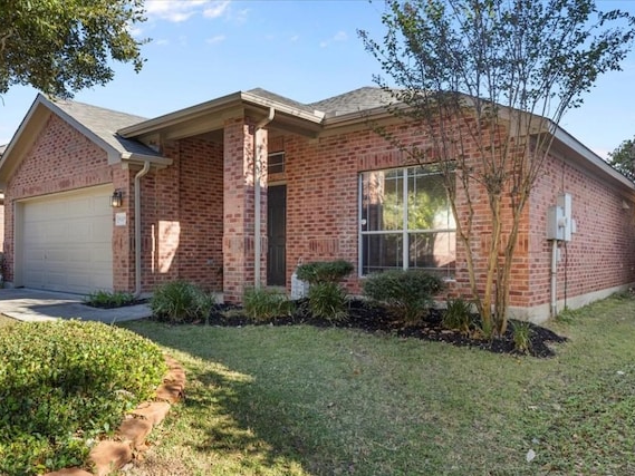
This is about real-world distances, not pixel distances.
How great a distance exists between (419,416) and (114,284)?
7572mm

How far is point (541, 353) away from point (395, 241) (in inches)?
128

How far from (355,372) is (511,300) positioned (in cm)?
326

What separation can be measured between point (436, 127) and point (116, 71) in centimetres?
536

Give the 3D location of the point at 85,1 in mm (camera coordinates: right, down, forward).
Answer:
(-3113, -3173, 6304)

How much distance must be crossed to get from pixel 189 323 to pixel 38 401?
403cm

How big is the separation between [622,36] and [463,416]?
450 cm

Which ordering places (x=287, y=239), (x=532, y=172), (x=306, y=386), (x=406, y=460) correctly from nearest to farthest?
(x=406, y=460) < (x=306, y=386) < (x=532, y=172) < (x=287, y=239)

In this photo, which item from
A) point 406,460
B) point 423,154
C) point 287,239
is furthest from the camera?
point 287,239

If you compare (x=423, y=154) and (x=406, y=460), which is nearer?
(x=406, y=460)

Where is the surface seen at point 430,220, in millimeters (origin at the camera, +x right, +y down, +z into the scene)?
(1827, -290, 7615)

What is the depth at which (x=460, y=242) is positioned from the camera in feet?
23.6

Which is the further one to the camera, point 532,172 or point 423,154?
point 423,154

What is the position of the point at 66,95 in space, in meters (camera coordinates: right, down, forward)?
(-4.44, -2.52, 8.31)

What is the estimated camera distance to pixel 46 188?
11.4 meters

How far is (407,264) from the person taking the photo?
25.7 ft

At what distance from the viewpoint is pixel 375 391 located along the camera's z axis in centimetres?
400

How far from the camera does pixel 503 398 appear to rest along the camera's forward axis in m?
3.95

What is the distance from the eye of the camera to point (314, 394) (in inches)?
153

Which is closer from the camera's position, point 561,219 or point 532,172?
point 532,172

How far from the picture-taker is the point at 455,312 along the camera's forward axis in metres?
6.04

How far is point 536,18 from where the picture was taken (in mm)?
5286

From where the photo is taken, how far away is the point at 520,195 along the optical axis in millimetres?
5763
